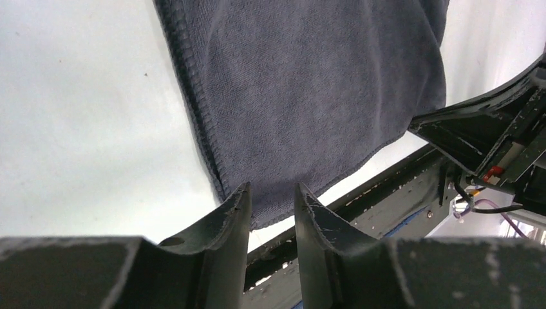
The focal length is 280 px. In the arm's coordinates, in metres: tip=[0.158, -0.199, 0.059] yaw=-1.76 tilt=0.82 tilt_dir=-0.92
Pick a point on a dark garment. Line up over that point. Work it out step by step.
Dark garment: pixel (310, 75)
Where the gripper would land: (229, 165)
Error right in the picture ≈ 0.070 m
Error up in the picture ≈ 0.058 m
Picture right, in the arm's axes = (cos(yaw), sin(yaw)) = (cos(-1.76), sin(-1.76)) = (-0.188, -0.982)
Picture up, in the arm's axes = (-sin(yaw), cos(yaw)) = (0.982, -0.188)
Move = error right × picture right + error up × picture up = 0.070 × (-0.188, -0.982) + 0.058 × (0.982, -0.188) = (0.044, -0.080) m
Target = tip + move = (0.158, -0.199) + (0.044, -0.080) = (0.202, -0.279) m
Distance to move = √(0.044² + (-0.080)²) = 0.091 m
Already lined up (within 0.02 m)? 0.091 ≥ 0.02, so no
